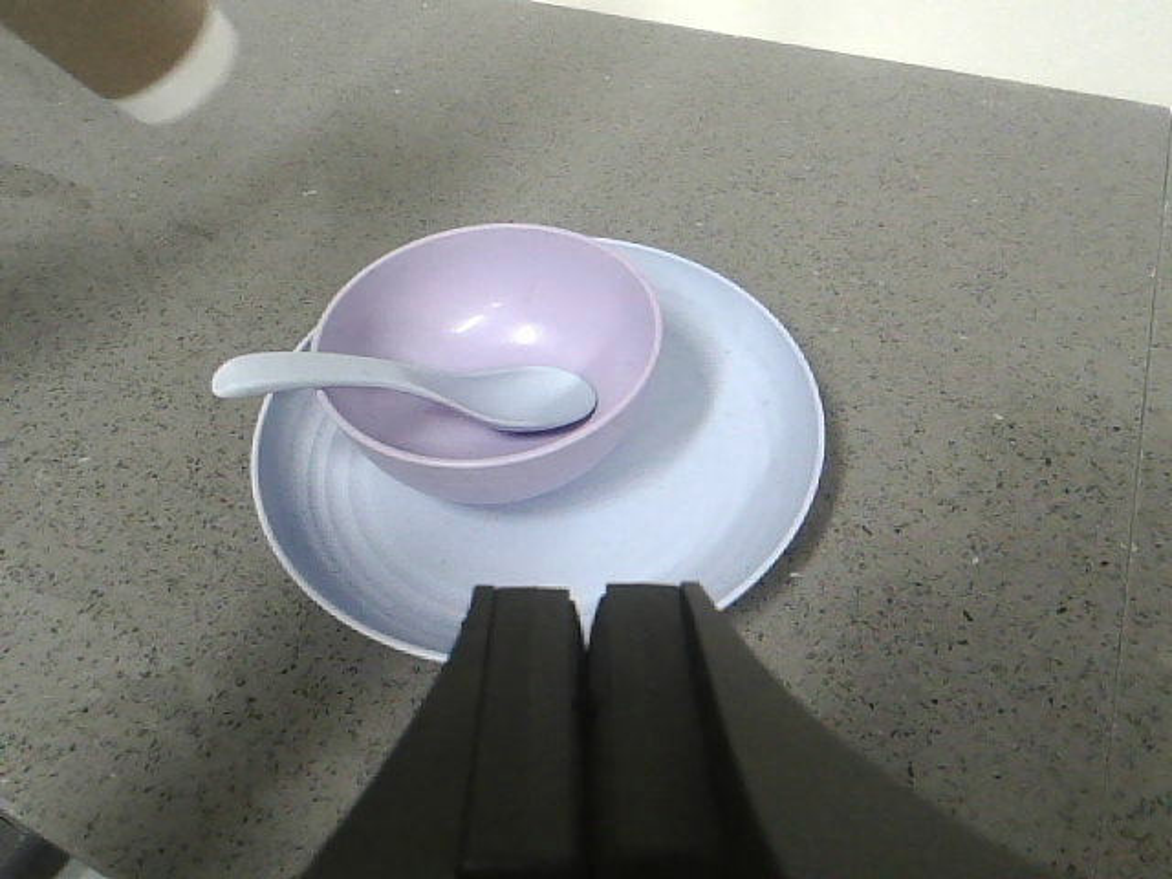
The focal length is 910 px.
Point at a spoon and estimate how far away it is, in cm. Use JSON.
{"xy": [522, 398], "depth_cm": 38.4}
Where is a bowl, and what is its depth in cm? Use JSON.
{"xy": [502, 293], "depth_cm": 40.1}
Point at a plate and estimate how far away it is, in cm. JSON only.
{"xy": [702, 499], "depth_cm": 35.6}
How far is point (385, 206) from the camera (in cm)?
51.2
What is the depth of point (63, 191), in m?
0.532
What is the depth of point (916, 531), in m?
0.348
